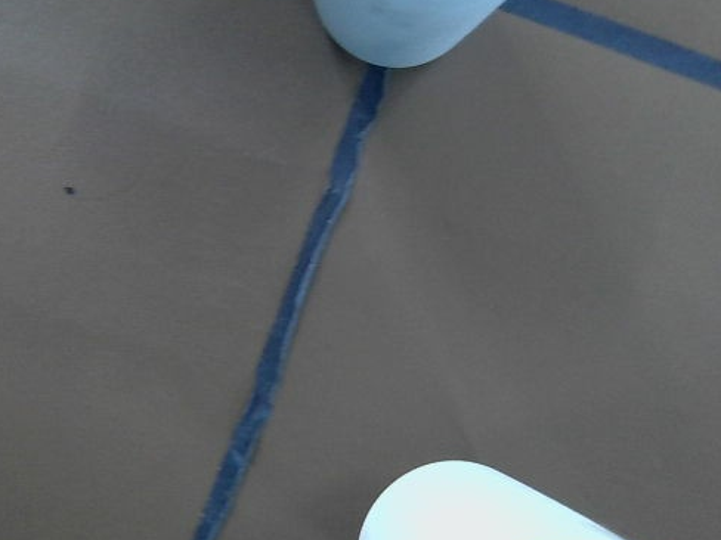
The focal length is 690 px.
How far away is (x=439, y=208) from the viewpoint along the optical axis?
0.784 ft

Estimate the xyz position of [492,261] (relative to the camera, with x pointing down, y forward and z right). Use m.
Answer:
(-0.003, 0.240, 0.045)

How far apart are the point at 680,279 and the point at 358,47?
13.7 centimetres

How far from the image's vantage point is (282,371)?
0.229 metres

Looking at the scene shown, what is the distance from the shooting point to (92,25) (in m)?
0.231

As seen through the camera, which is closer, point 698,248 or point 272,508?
point 272,508

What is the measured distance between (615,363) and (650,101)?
0.093m

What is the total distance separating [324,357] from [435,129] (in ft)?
0.287

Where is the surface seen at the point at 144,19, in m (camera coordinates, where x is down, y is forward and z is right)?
(-0.085, 0.233, -0.073)

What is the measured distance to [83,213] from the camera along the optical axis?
0.227 metres

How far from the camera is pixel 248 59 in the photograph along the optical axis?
236 millimetres

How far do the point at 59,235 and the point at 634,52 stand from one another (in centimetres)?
20.8

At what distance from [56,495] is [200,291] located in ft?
0.270

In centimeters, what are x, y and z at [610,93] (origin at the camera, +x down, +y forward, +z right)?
(-6.1, 24.8, 8.7)

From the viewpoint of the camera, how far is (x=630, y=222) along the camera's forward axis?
9.67 inches

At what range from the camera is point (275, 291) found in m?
0.231

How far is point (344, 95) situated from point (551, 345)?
11.2 cm

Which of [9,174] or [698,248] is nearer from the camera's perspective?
[9,174]

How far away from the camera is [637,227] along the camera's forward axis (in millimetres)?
246

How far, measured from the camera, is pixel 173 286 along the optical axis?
0.228 metres
